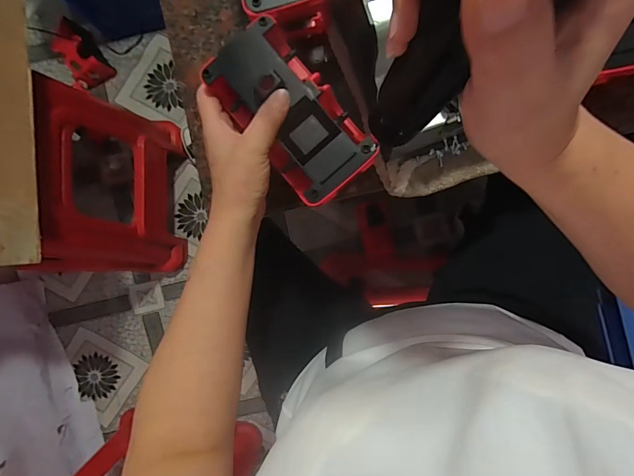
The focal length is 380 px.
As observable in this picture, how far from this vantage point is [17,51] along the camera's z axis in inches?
23.68

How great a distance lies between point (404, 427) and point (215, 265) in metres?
0.20

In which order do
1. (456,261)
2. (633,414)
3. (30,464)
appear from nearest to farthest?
(633,414) < (456,261) < (30,464)

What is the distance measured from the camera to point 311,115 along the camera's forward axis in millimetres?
331

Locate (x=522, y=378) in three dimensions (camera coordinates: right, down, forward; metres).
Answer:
(0.103, 0.070, 0.181)

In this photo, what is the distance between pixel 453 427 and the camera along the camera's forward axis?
0.563ft

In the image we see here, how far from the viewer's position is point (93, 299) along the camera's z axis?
3.769ft

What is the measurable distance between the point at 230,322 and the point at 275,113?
6.98 inches

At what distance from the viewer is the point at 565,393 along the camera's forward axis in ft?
0.55

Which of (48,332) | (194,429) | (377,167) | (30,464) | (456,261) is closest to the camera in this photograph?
(194,429)

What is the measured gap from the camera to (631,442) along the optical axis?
14.2 cm

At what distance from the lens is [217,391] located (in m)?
0.31

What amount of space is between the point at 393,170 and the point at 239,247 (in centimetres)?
17.0

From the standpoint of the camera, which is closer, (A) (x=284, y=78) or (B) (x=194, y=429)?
(B) (x=194, y=429)

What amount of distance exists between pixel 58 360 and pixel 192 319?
3.553 feet

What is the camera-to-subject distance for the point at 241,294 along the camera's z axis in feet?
1.11

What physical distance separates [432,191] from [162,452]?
328 mm

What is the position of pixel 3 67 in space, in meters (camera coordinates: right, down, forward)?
(-0.456, -0.247, 0.601)

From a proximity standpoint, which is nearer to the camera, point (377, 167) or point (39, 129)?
point (377, 167)

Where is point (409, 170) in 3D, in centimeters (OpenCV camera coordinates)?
(9.2, -6.6, 37.4)

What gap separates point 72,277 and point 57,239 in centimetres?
48.9

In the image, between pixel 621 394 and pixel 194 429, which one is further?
pixel 194 429

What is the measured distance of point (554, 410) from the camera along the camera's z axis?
0.16m
